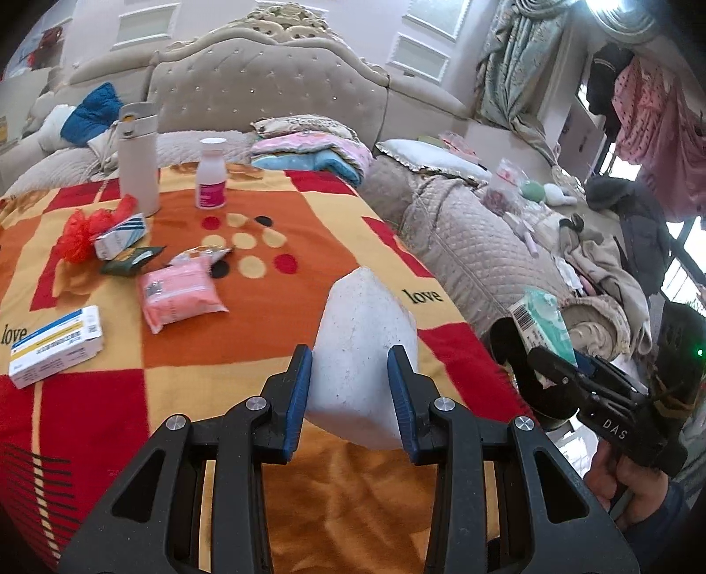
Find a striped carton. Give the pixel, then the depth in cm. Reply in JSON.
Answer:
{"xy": [122, 236], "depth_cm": 23.6}

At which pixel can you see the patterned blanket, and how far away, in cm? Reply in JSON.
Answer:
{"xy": [247, 345], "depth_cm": 22.1}

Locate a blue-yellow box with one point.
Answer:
[58, 347]

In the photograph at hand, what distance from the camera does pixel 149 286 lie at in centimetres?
20.2

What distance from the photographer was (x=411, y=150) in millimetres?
1458

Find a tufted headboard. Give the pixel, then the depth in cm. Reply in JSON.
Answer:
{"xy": [269, 88], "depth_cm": 115.0}

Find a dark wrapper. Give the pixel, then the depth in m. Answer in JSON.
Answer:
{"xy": [130, 261], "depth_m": 0.207}

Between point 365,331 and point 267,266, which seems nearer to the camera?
point 365,331

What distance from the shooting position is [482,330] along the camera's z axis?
89.2cm

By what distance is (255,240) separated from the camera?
1.093ft

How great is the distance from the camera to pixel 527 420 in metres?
0.07

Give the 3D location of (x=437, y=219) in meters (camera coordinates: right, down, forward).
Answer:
(0.398, -0.311, 1.140)

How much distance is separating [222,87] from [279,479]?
65.09 inches

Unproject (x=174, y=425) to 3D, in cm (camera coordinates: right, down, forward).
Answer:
(-5.3, 4.1, 6.2)

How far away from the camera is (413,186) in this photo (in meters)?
1.30

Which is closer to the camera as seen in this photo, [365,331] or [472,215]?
[365,331]

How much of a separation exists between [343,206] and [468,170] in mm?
1329

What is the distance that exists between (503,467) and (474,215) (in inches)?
44.92

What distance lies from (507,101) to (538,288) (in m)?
1.52

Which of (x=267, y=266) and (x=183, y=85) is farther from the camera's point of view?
(x=183, y=85)

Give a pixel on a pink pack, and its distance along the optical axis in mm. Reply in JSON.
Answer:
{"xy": [181, 294], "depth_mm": 210}

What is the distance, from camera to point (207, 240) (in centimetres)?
31.1

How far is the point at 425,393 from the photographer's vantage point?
86 mm
